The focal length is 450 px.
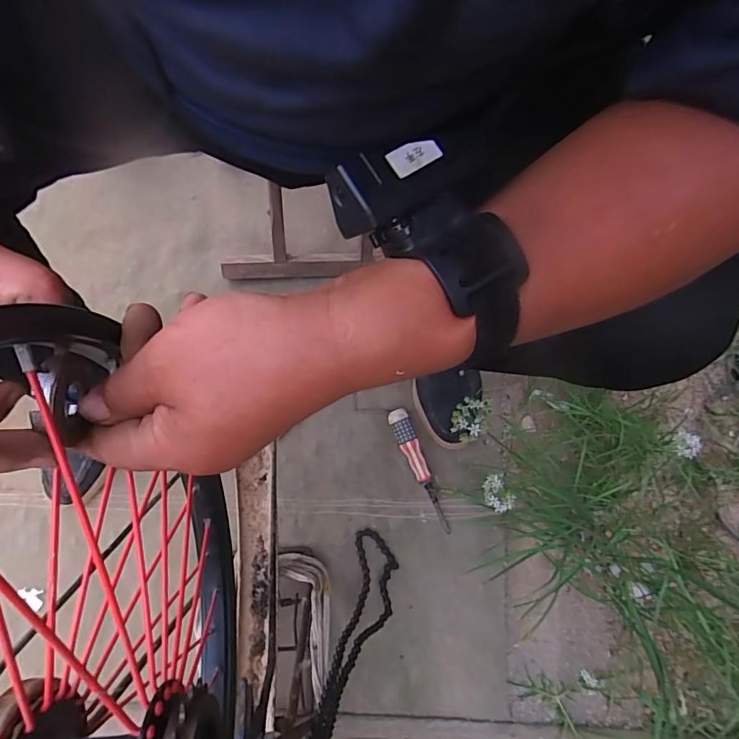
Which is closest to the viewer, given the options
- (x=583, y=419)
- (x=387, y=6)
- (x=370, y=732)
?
(x=387, y=6)

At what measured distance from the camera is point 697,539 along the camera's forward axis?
633 millimetres

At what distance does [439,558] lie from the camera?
620 millimetres

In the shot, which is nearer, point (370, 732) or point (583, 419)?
point (370, 732)

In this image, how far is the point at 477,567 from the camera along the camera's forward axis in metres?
0.616

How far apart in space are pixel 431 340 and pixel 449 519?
1.683 ft

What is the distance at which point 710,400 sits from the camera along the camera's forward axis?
0.737m

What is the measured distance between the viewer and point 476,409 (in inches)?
16.18

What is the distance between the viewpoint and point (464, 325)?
0.196 metres

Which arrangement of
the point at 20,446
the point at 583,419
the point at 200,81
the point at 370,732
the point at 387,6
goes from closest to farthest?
the point at 20,446 → the point at 387,6 → the point at 200,81 → the point at 370,732 → the point at 583,419

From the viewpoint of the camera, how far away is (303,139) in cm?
30.5

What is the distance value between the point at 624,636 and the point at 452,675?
0.238 metres

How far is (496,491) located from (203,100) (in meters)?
0.392

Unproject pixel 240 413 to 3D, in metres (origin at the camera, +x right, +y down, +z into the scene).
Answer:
(-0.052, 0.019, 0.177)

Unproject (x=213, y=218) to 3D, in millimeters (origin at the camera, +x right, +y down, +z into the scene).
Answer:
(-262, -242, 781)

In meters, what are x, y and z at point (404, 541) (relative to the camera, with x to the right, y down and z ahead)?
(0.050, 0.254, 0.631)

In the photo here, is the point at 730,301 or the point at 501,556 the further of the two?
the point at 501,556

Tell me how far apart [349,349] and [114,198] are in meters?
0.765

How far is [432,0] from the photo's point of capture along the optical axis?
0.648ft

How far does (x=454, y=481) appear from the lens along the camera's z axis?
65.7 cm

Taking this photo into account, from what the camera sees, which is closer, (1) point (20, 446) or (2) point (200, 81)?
(1) point (20, 446)

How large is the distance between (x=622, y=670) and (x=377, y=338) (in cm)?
65.6

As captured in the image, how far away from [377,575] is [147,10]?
59.7 cm
